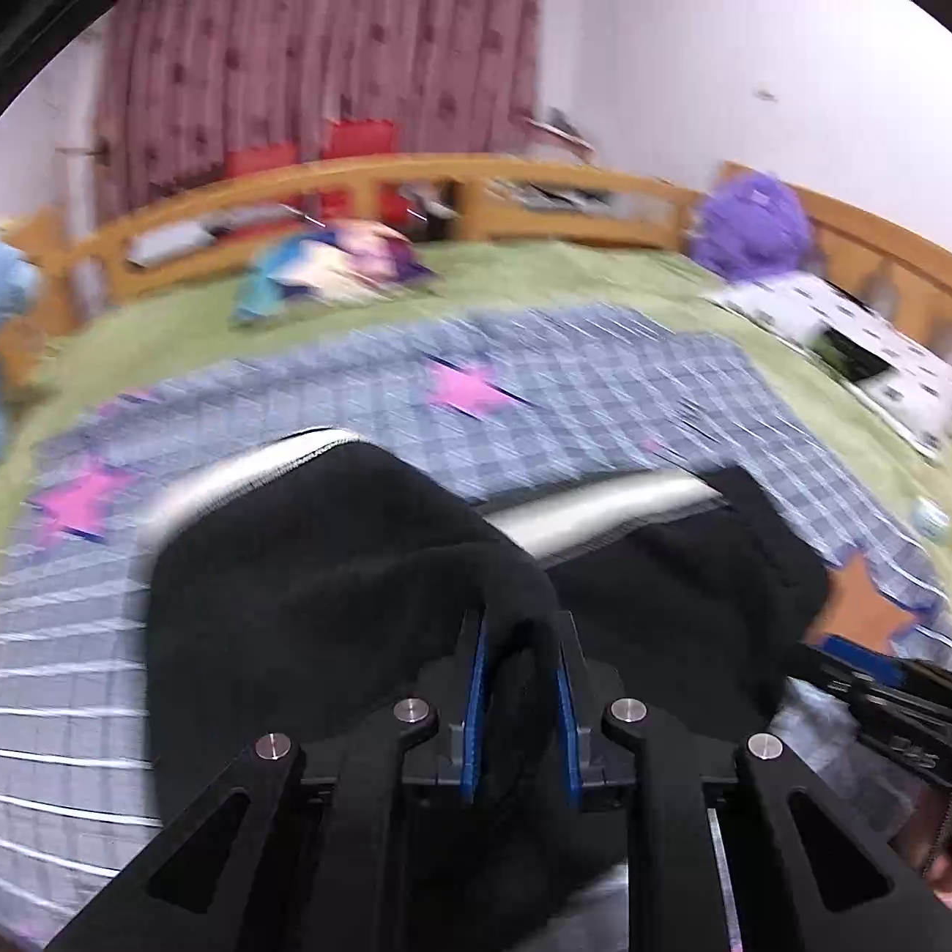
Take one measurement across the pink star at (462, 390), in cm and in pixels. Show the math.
Real size ≈ 8.5 cm
Edges: (432, 388), (508, 393)
Apparent size = √((508 - 432)² + (393 - 388)²) = 76 px
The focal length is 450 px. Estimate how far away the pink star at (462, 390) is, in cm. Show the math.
Depth = focal length × real size / apparent size = 450 × 8.5 / 76 = 50.3 cm
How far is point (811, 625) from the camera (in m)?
0.277
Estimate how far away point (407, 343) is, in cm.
56.5
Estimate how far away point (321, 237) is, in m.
0.706
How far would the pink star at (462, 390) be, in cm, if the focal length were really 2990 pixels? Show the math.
Depth = focal length × real size / apparent size = 2990 × 8.5 / 76 = 334.4 cm
